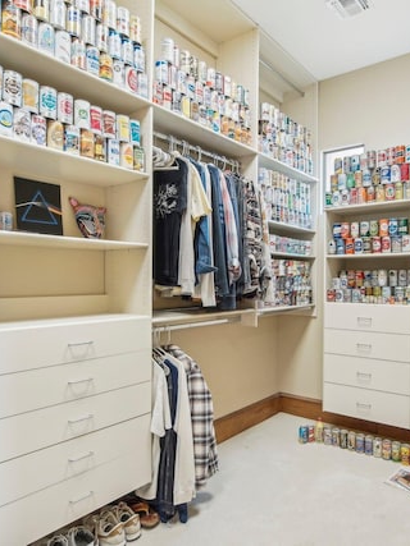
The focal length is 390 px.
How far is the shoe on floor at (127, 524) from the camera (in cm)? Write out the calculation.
Edges: (121, 502), (137, 539)
Actual size ~ 19.1 cm
Size in the image = sqrt((137 - 121)**2 + (539 - 502)**2) = 40 px
Distance = focal length * actual size / size in the image = 390 * 19.1 / 40 = 186.2 cm
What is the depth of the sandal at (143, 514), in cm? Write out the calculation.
Edges: (132, 497), (152, 528)
Actual size ~ 18.4 cm
Size in the image = sqrt((152 - 132)**2 + (528 - 497)**2) = 37 px
Distance = focal length * actual size / size in the image = 390 * 18.4 / 37 = 193.9 cm
